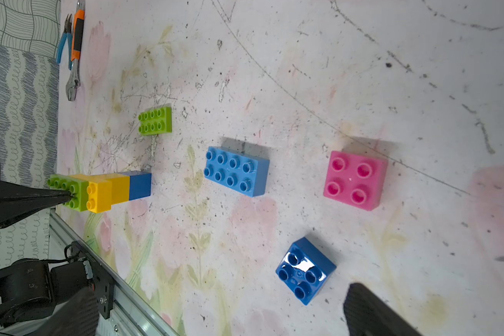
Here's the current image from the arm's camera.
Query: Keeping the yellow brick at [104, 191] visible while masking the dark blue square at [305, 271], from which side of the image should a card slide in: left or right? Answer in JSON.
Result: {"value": "right"}
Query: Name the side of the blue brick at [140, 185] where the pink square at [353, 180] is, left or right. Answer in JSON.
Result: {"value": "right"}
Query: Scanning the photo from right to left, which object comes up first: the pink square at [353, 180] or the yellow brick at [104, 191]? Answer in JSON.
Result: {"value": "the pink square"}
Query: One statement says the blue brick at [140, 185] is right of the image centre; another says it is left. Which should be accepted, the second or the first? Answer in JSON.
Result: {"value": "the second"}
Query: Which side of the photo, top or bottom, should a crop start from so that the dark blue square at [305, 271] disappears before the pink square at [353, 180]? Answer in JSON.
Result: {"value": "bottom"}
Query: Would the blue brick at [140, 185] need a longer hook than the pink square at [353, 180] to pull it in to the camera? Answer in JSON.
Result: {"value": "yes"}
